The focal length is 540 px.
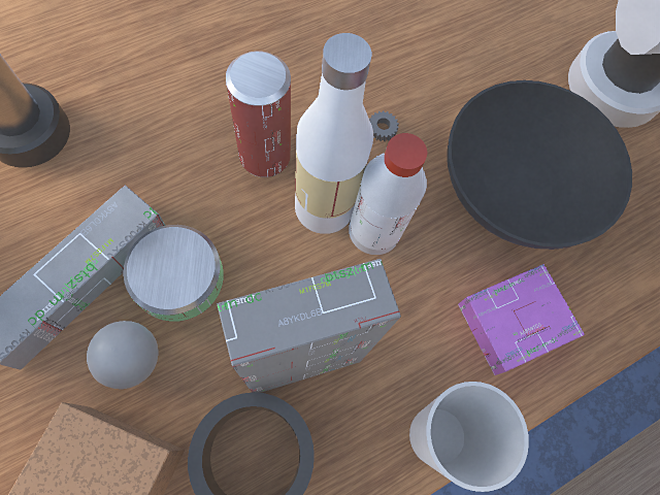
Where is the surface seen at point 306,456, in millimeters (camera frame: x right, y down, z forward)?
(-18, 164, 422)

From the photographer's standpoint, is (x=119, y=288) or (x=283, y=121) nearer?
(x=283, y=121)

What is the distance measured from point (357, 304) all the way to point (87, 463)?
9.65 inches

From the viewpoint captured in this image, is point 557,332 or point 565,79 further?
point 565,79

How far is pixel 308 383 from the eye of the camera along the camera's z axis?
0.487 meters

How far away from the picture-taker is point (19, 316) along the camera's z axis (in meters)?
0.450

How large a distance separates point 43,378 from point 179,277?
0.148 m

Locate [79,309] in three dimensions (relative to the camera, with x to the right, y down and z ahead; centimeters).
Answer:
(-22.7, 5.7, 48.8)

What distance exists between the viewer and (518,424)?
0.388m

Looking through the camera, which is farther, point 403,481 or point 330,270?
point 330,270

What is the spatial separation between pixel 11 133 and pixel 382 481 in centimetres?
46.5

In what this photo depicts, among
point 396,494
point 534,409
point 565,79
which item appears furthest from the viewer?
point 565,79

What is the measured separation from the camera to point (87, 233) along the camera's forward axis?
478 millimetres

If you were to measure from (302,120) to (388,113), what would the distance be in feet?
0.645

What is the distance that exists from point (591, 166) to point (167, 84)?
45.8 centimetres

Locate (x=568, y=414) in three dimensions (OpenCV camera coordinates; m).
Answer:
(0.544, 0.379, 1.225)

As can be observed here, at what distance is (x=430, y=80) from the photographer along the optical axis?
609 mm

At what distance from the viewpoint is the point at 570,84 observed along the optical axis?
0.613m

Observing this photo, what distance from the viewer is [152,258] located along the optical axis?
48.0 cm

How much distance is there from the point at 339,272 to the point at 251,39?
1.301 ft

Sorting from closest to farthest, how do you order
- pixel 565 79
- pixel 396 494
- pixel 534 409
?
pixel 396 494
pixel 534 409
pixel 565 79

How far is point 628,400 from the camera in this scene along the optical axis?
1.245 meters

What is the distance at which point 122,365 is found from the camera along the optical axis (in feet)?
1.410
